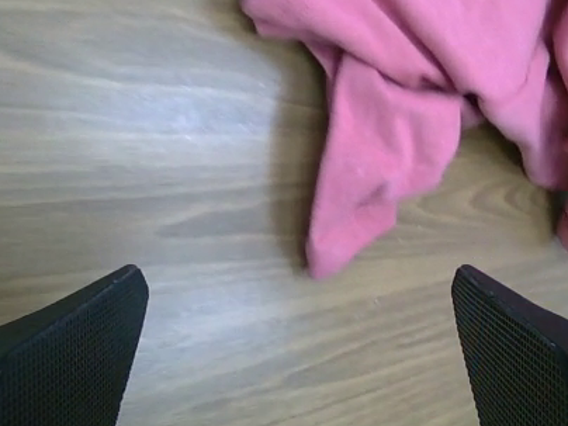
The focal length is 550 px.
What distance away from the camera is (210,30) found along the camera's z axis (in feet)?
0.71

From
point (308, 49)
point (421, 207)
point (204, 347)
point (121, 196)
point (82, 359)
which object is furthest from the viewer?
point (421, 207)

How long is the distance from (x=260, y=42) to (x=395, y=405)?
19.4 cm

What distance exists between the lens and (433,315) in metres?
0.30

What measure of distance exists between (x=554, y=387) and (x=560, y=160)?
28.3 centimetres

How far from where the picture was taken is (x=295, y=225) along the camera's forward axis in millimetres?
244

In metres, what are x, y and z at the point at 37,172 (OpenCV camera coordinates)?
(-0.080, -0.013, 0.183)

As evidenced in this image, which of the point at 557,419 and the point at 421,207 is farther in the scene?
the point at 421,207

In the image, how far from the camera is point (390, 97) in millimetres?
227

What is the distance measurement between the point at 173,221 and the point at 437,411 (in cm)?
19.4

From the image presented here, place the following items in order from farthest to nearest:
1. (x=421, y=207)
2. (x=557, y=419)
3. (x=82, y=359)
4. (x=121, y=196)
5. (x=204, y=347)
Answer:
(x=421, y=207), (x=204, y=347), (x=121, y=196), (x=82, y=359), (x=557, y=419)

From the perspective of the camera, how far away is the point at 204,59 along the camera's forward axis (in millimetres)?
216

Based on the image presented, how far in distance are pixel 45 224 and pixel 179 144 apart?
0.06 m

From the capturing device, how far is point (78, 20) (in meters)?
0.19

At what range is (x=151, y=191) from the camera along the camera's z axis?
8.09 inches

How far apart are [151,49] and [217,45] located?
0.090 ft

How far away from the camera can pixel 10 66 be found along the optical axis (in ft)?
0.58

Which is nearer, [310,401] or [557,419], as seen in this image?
[557,419]

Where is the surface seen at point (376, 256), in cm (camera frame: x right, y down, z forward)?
(4.6, 2.2, 27.4)

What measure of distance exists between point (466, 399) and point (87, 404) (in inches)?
10.41

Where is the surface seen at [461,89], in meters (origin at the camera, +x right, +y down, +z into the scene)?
(0.079, -0.055, 0.238)

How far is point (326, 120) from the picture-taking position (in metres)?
0.25

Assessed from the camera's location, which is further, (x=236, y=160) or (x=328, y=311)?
(x=328, y=311)
